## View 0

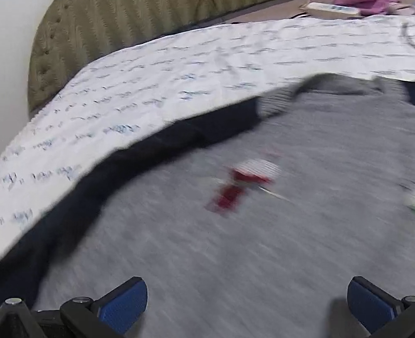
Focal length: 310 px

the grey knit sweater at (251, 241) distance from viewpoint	7.9 inches
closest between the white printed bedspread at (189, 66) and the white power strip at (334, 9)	the white printed bedspread
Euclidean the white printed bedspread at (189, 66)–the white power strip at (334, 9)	25.4 inches
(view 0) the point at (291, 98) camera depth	14.0 inches
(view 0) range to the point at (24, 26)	28.1 inches
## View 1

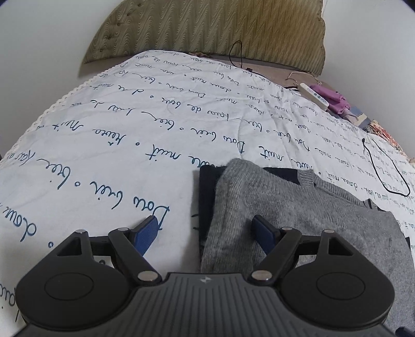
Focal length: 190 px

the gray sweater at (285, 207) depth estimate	6.5 inches
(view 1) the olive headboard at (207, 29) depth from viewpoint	25.6 inches
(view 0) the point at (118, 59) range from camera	28.3 inches
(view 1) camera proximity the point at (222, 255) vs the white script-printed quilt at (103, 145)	the point at (222, 255)
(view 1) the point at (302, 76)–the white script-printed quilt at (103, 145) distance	55.7 inches
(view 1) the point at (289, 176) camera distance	9.6 inches
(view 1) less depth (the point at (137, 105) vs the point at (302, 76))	the point at (137, 105)
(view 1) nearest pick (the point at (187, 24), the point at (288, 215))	the point at (288, 215)
